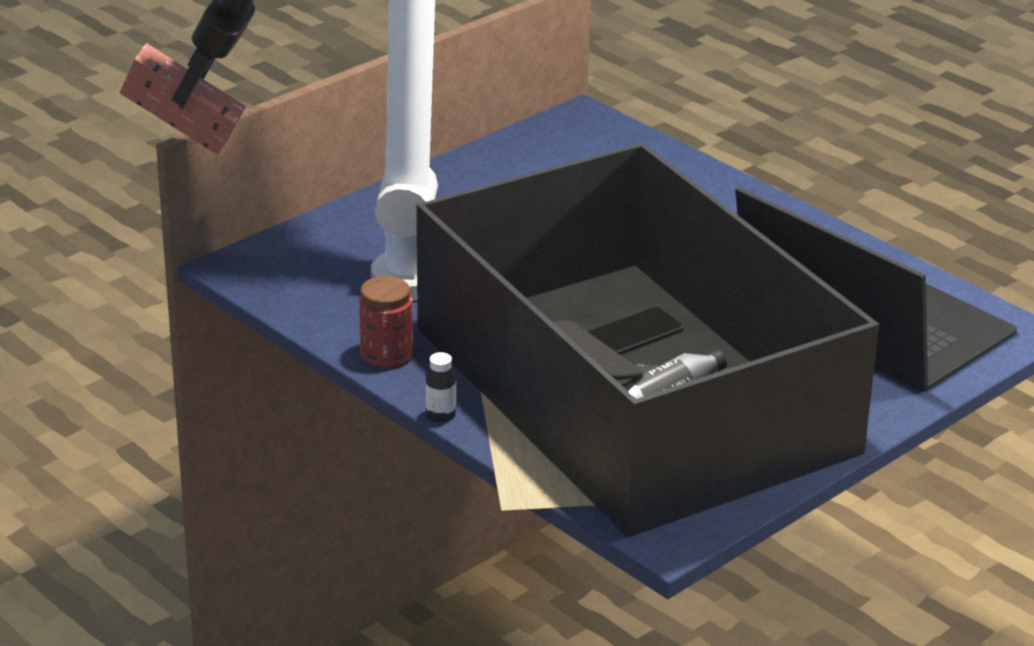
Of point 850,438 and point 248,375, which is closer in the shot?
point 850,438

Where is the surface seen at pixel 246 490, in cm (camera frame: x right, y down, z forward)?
(-46.7, 29.0, 418.1)

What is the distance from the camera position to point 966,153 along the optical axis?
20.345ft

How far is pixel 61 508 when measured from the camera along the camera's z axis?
4877 millimetres

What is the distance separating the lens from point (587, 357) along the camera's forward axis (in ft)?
10.646

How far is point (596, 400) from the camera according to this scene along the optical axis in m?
3.244

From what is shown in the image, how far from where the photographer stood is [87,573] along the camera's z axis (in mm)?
4701

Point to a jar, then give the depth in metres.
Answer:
(385,321), 3.561 metres

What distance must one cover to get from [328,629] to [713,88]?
2.488m

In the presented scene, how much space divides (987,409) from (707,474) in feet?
6.804

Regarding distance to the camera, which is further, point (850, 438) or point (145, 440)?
point (145, 440)

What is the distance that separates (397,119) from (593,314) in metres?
0.434

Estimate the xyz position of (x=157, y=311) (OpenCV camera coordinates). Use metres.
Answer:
(-0.818, -0.027, 5.508)

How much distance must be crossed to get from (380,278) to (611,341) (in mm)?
366

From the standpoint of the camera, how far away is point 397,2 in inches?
138.72

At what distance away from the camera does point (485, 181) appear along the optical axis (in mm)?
4099

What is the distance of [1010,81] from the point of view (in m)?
6.554

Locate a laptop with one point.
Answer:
[884,297]

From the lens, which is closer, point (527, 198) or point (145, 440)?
point (527, 198)
